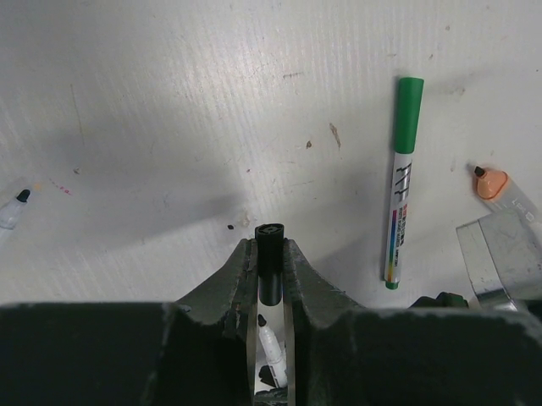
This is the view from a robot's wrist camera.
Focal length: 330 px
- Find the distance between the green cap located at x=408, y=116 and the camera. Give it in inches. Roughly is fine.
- about 7 inches
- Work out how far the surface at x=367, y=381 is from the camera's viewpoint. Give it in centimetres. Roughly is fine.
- about 3 centimetres
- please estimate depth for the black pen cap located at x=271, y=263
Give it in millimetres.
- about 138 millimetres
